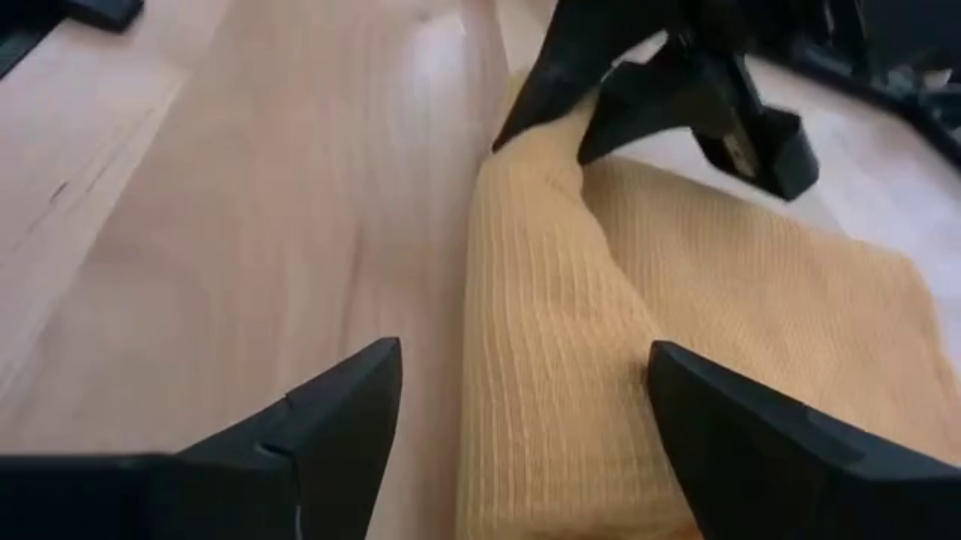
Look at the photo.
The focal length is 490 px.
how much do we translate the arm in the plane normal to the approach direction to target the cloth at (562, 302)
Answer in cm.
-> Right: 1 centimeter; up: 1 centimeter
The cloth at (562, 302): still ahead of the fingertips after they advance 3.2 centimeters in the direction they face?
[A] Yes [B] No
-> B
